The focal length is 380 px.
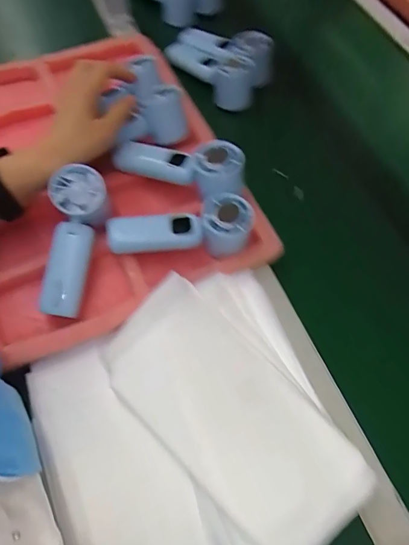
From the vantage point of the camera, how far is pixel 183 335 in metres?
0.369

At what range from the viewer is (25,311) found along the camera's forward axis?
405 mm

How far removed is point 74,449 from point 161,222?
9.52 inches

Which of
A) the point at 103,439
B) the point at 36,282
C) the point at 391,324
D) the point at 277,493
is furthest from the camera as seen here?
the point at 391,324

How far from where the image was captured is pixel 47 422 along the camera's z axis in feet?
1.214

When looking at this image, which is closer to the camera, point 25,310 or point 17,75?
point 25,310

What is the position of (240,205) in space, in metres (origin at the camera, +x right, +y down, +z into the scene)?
(0.038, -0.071, 0.397)

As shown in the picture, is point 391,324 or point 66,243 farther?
point 391,324

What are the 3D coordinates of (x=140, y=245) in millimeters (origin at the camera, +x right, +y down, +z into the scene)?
(-68, -29, 400)

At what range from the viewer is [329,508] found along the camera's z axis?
1.045 ft

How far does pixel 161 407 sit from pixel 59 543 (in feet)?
0.439

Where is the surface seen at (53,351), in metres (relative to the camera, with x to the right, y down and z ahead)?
(-0.152, 0.079, 0.378)

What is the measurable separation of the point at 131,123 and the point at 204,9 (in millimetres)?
325

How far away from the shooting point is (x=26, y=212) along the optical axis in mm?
421

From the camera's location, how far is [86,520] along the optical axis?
13.57 inches

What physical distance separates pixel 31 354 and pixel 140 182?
0.739 feet

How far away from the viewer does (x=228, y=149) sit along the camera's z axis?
0.399 m

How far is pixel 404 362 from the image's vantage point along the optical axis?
0.469m

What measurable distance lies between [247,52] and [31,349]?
18.54 inches

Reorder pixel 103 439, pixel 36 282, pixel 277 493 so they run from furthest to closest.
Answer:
pixel 36 282 > pixel 103 439 > pixel 277 493

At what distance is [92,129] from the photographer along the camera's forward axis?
1.268 feet

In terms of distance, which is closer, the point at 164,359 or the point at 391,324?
the point at 164,359

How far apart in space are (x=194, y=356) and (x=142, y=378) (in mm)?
55
